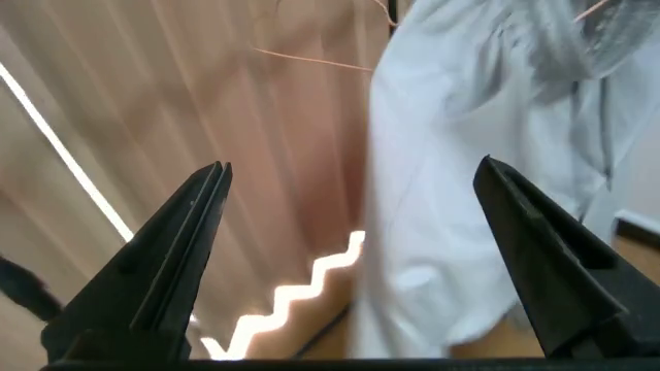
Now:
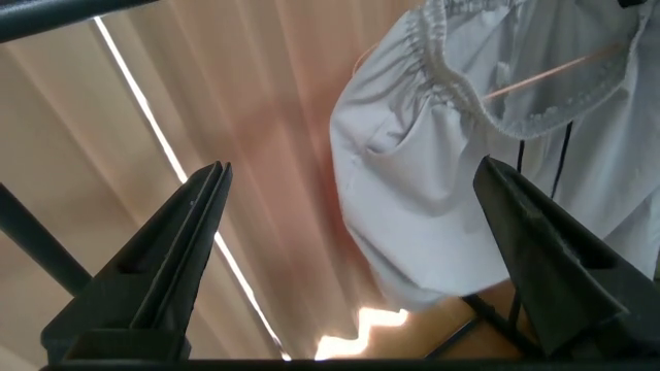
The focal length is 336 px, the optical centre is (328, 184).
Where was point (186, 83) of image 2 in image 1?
[60, 75]
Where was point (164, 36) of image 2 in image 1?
[32, 32]
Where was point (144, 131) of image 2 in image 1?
[22, 118]
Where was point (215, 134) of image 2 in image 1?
[96, 121]
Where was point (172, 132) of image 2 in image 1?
[52, 119]
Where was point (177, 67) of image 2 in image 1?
[50, 60]
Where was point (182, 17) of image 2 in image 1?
[48, 15]
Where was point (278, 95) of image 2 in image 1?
[155, 85]
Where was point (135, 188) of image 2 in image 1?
[18, 172]
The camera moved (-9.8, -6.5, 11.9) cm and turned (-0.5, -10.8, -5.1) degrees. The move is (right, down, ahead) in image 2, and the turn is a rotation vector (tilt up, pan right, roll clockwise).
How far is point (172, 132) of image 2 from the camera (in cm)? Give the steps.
Same point in image 1: (52, 119)
Lens distortion: small
With the camera's turn undone = (52, 119) rotated by (0.5, 10.8, 5.1) degrees = (150, 105)
Disparity in y = 105 - 132 = -27 px
Pixels from centre = 105 - 184 = -79 px
Depth = (focal length * move down - pixels from centre * move ahead) / disparity = (336 * (-6.5) - (-79) * 11.9) / (-27) = (-2184 - (-940.1)) / (-27) = -1243.9 / (-27) = 46.1 cm
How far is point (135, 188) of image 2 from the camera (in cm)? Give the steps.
Same point in image 1: (18, 172)
Lens distortion: small
With the camera's turn undone = (18, 172) rotated by (0.5, 10.8, 5.1) degrees = (121, 150)
Disparity in y = 150 - 188 = -38 px
Pixels from centre = 150 - 184 = -34 px
Depth = (focal length * move down - pixels from centre * move ahead) / disparity = (336 * (-6.5) - (-34) * 11.9) / (-38) = (-2184 - (-404.6)) / (-38) = -1779.4 / (-38) = 46.8 cm
